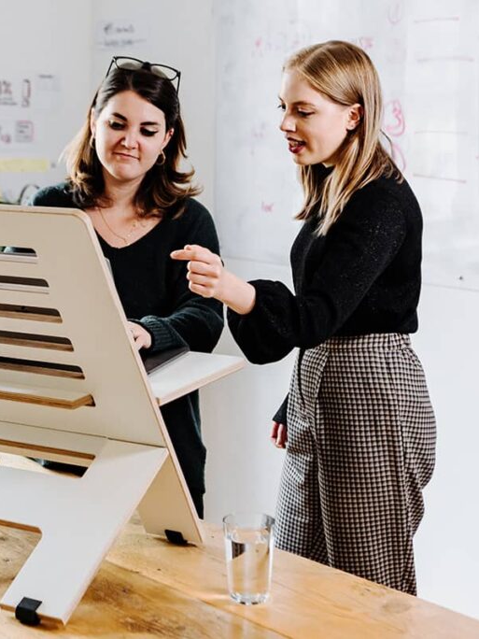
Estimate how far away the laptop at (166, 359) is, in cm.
176.0
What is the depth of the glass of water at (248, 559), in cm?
152.8
